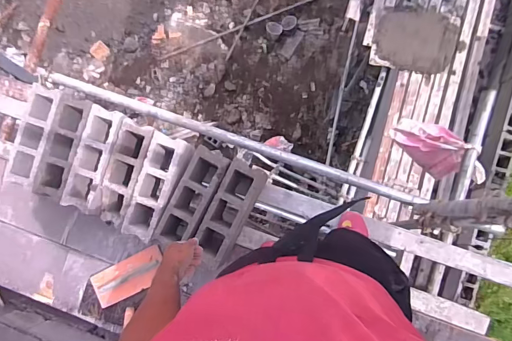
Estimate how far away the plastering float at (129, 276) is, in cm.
159.8
